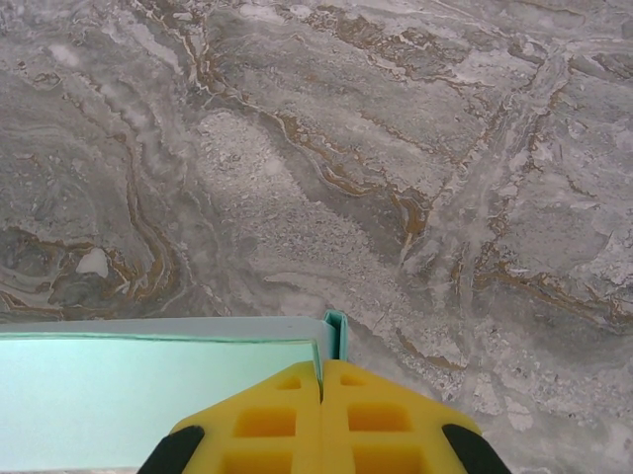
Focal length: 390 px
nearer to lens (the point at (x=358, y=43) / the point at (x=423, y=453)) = point at (x=423, y=453)
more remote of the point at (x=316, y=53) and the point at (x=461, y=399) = point at (x=316, y=53)
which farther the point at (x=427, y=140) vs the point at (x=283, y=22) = point at (x=283, y=22)
